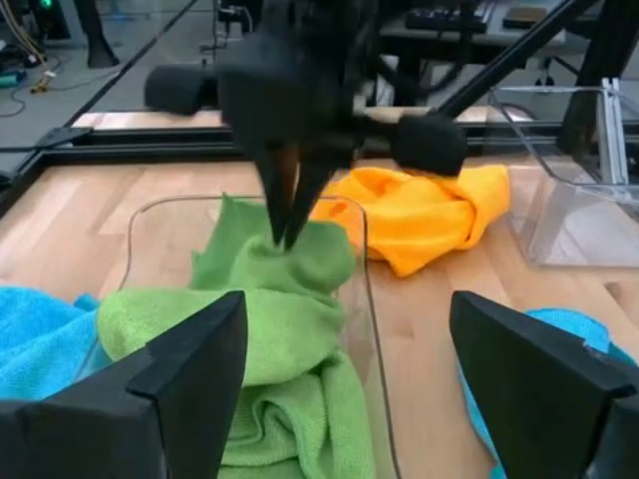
Measured from the gripper's fingertips, which is farther: the green towel seen at (x=300, y=430) or the orange-yellow towel seen at (x=430, y=213)?
The orange-yellow towel.
which direction does the blue towel seen at (x=28, y=353) need to be dragged to reach the green towel seen at (x=300, y=430), right or left?
Right.
In screen terms, is the green towel seen at (x=300, y=430) up or down from the blue towel seen at (x=28, y=353)?
Down.
If the orange-yellow towel seen at (x=430, y=213) were pushed to the blue towel seen at (x=28, y=353), would it move closer to the viewer or farther from the viewer?
Closer.
